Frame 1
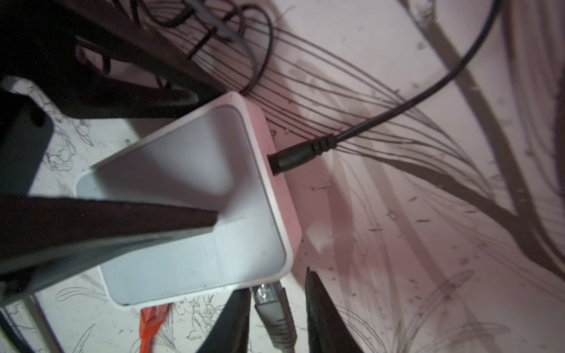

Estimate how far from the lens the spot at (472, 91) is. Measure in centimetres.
7.6 cm
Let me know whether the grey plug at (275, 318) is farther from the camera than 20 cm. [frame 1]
No
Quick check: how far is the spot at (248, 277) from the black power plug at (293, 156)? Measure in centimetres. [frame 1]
4.8 cm
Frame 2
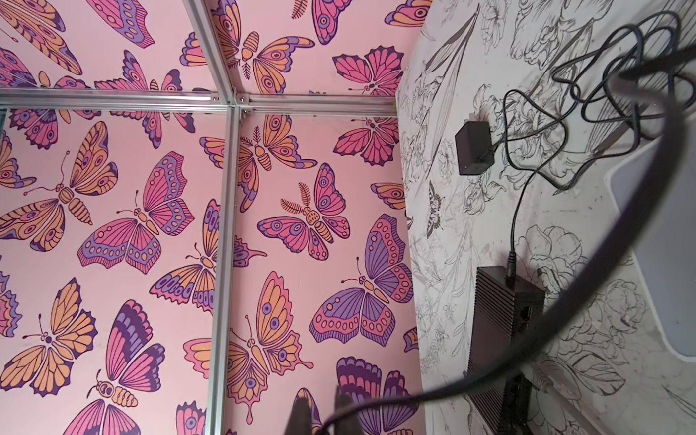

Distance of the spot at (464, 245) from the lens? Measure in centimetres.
45.3 cm
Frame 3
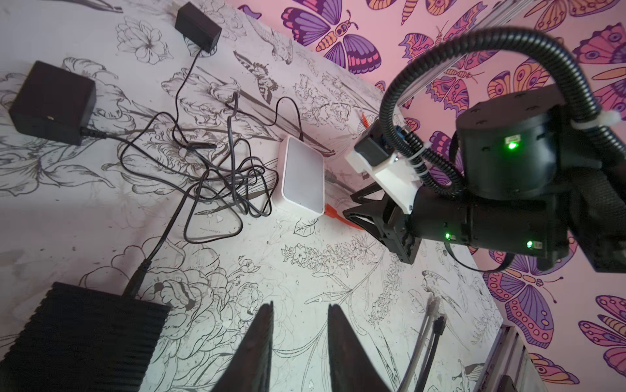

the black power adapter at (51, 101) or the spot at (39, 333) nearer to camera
The spot at (39, 333)
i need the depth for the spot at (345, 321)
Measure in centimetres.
7.9 cm
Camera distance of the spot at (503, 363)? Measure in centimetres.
47.4 cm
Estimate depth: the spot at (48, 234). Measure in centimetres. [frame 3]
15.2 cm
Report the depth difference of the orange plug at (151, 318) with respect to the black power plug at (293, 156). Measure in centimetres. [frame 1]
5.0 cm
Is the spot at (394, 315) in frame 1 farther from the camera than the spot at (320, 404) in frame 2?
No
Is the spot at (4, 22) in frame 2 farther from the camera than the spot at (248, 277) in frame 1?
Yes
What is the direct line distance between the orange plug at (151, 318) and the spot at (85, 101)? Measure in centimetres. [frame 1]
12.4 cm
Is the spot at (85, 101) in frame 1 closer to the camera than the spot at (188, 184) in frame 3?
Yes
